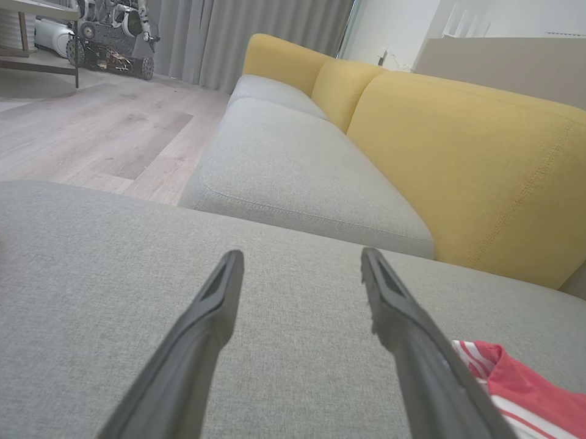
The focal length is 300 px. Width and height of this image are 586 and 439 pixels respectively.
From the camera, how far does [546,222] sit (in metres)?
0.57

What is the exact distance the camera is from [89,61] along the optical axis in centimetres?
255.0

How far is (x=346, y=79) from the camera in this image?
1.75m

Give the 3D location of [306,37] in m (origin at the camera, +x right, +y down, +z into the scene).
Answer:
(0.145, -1.987, 3.306)

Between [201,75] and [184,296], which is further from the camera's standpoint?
[201,75]

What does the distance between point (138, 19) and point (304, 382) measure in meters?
3.42

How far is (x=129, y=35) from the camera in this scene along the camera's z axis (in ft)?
8.93

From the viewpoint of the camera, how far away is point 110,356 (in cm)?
19.6

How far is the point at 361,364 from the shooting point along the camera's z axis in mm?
242

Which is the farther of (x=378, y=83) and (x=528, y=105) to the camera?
(x=378, y=83)

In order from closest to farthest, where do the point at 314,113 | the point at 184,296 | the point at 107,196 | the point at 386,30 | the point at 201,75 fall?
1. the point at 184,296
2. the point at 107,196
3. the point at 314,113
4. the point at 386,30
5. the point at 201,75

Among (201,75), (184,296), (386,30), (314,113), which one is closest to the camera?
(184,296)

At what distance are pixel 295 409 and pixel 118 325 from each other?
14.2 cm

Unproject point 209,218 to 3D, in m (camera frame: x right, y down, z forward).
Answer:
(-0.114, -0.001, 0.410)

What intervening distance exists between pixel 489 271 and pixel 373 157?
0.67m

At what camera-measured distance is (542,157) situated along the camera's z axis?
0.54m

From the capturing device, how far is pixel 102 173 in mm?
1148

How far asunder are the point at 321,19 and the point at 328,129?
2.64 meters

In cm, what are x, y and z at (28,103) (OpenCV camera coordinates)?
(-135.9, -60.0, 153.4)

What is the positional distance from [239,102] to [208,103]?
62.71 inches

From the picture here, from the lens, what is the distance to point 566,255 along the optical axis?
0.62 meters

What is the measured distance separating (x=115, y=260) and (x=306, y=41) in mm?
3654

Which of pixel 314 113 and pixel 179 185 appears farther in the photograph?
pixel 314 113
